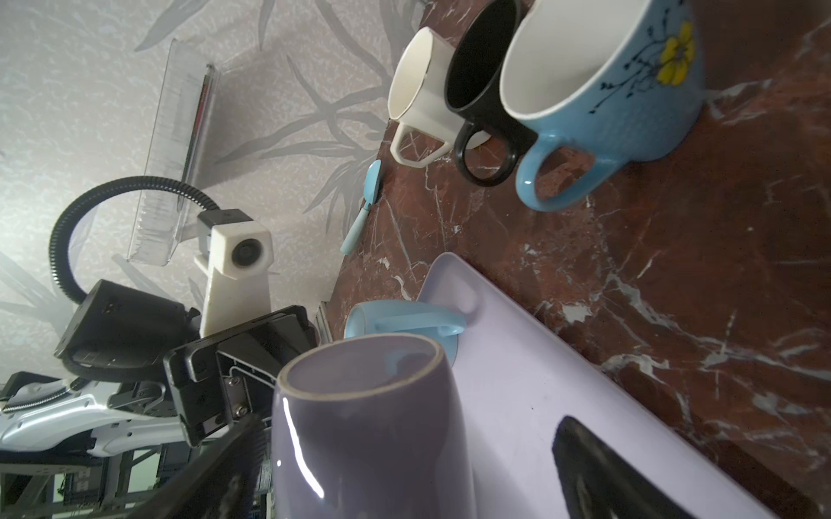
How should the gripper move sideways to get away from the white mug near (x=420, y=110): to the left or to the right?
left
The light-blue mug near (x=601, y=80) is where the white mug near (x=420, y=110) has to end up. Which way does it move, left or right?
right
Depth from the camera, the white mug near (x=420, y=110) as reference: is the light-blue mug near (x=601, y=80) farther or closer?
closer
